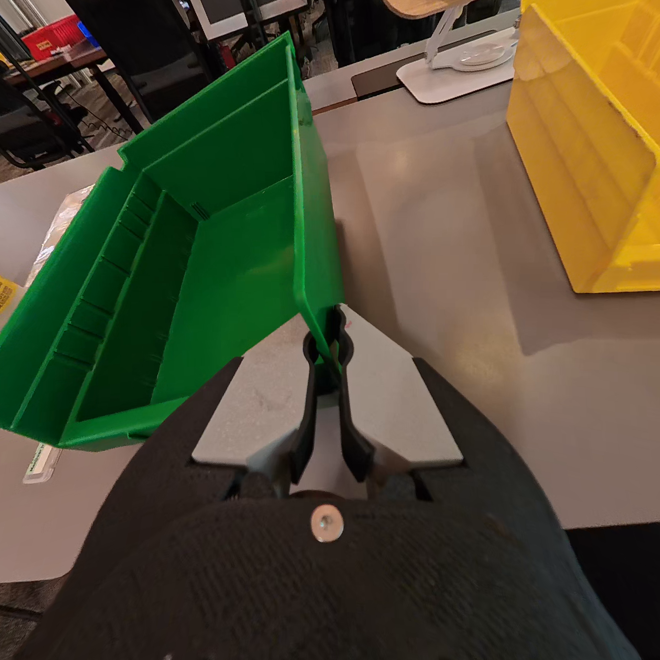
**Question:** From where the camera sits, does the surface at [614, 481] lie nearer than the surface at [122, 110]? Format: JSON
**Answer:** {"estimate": true}

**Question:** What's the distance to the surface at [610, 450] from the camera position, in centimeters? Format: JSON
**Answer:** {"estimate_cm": 15.4}

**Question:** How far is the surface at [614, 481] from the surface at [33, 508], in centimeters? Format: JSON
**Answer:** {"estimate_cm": 39.4}

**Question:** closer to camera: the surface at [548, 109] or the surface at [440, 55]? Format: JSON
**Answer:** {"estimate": "surface at [548, 109]"}

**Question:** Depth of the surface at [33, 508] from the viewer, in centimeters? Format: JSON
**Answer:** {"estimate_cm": 21.7}

